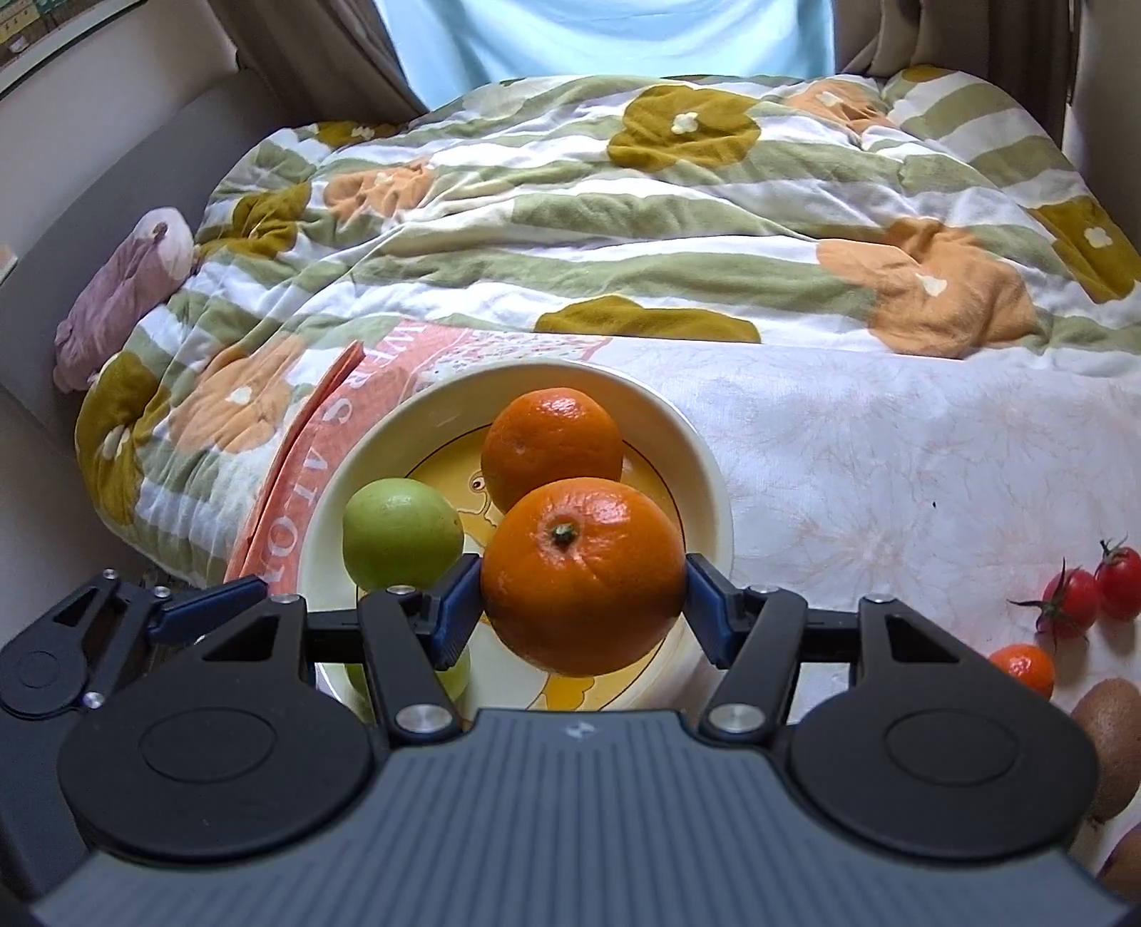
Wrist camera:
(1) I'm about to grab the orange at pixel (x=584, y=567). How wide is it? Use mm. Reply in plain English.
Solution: Around 48 mm across.
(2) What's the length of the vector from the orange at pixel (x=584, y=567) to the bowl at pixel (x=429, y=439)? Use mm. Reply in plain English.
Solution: Around 189 mm, point to point.
